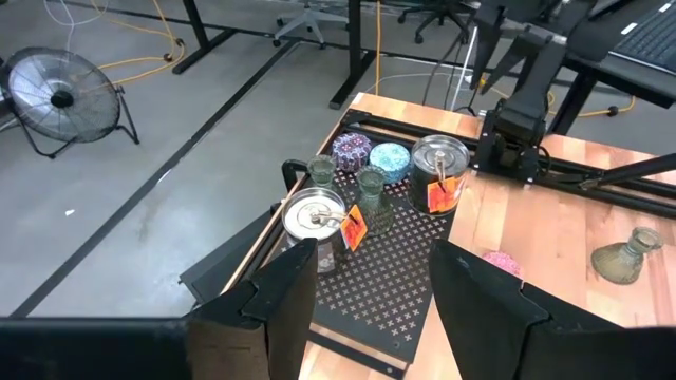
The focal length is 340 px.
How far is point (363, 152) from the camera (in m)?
0.54
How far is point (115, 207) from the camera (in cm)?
178.6
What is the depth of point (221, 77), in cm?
258.4
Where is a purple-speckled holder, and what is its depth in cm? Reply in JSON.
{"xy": [351, 144], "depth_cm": 54.9}
